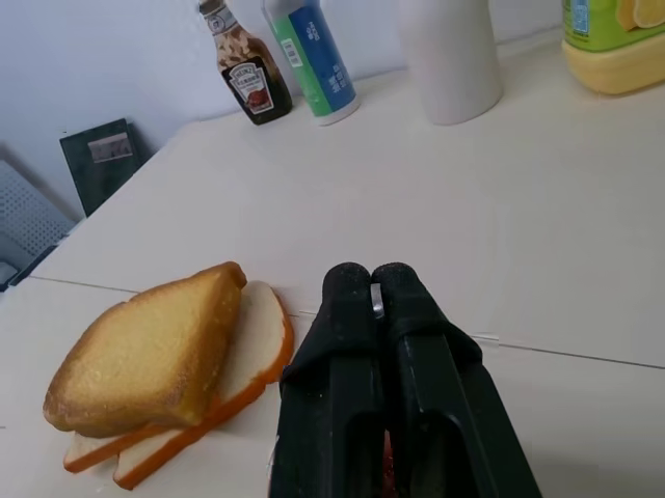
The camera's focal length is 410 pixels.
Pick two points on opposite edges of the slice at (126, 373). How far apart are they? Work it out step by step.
Actual span ≈ 13.3 cm
Edge pixels: (45, 401), (228, 338)
Span in the image = √((228 − 45)² + (401 − 338)²) = 194 px
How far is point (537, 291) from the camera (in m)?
0.225
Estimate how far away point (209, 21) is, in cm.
51.7
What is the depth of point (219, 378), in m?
0.260
